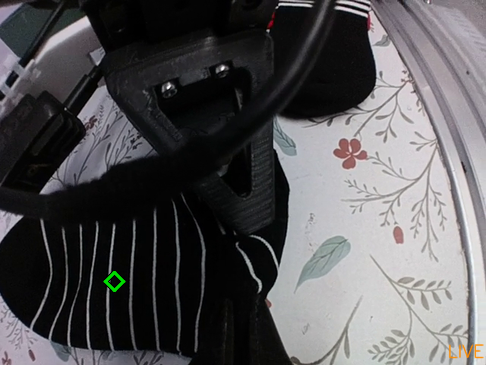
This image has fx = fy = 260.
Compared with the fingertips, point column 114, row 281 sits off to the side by 2.5 in to the left.
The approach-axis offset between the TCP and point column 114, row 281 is 0.6 in.
